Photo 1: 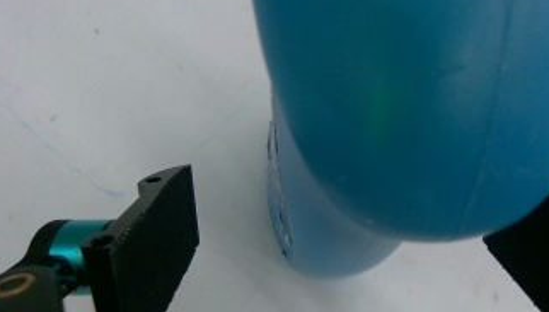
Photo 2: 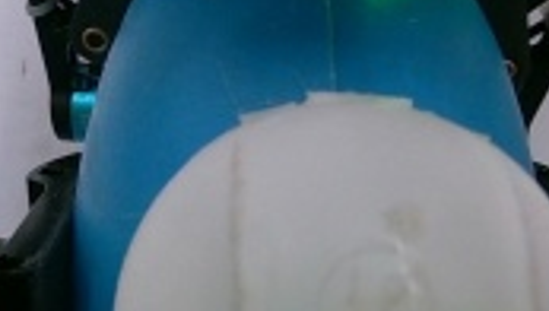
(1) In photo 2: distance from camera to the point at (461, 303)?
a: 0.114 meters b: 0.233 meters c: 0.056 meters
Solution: c
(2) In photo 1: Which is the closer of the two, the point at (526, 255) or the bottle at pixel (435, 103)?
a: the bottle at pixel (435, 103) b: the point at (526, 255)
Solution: a
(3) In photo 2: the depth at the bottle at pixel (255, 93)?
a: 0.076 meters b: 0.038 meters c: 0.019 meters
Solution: a
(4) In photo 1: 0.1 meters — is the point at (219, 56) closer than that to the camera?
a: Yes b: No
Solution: b
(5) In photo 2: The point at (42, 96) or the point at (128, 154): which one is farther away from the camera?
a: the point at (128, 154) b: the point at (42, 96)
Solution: b
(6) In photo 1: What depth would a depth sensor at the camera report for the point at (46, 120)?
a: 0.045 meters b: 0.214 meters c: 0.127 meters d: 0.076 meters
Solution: b
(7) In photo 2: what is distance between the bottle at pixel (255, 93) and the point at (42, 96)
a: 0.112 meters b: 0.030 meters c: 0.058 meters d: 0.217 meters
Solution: d
